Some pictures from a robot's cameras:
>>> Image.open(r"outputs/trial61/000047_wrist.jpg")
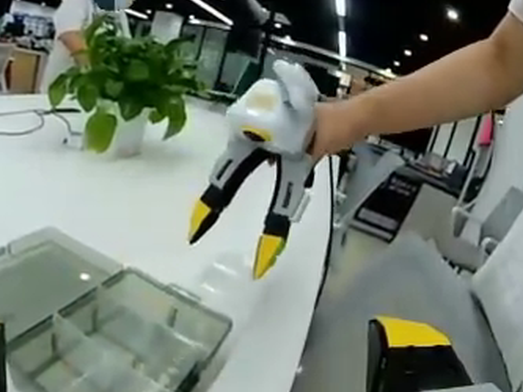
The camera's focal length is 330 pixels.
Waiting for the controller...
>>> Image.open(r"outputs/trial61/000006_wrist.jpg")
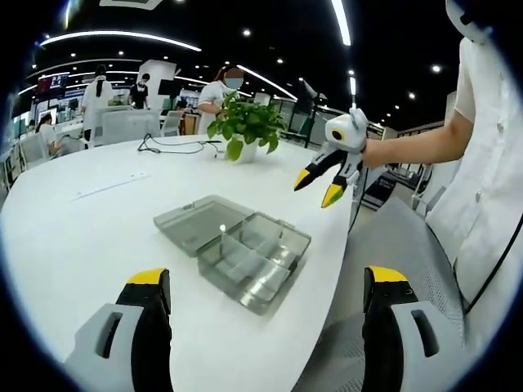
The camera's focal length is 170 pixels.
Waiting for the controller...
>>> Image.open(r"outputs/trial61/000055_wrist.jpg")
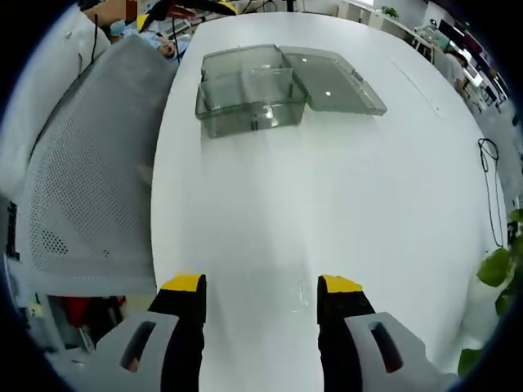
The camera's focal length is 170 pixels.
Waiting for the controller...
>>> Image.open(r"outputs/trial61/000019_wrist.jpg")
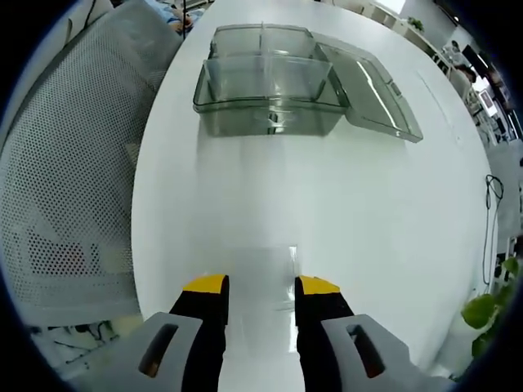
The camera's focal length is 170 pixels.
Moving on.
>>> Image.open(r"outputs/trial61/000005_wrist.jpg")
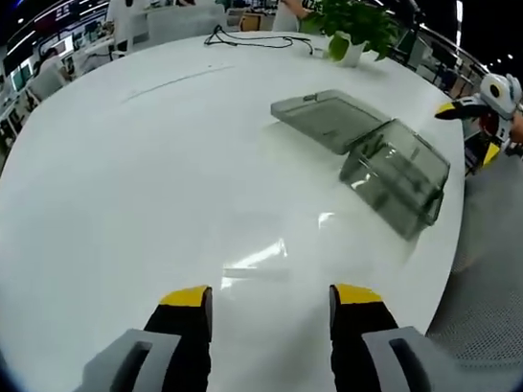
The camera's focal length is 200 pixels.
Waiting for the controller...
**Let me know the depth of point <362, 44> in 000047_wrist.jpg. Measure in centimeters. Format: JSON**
{"result_cm": 547}

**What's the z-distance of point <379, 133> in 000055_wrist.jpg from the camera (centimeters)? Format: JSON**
{"result_cm": 19}

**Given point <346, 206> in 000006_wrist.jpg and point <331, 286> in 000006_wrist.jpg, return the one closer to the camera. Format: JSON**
{"result": "point <331, 286> in 000006_wrist.jpg"}

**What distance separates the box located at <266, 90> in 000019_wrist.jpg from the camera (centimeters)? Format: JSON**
{"result_cm": 16}

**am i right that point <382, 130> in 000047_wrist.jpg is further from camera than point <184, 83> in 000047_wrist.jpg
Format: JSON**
{"result": false}

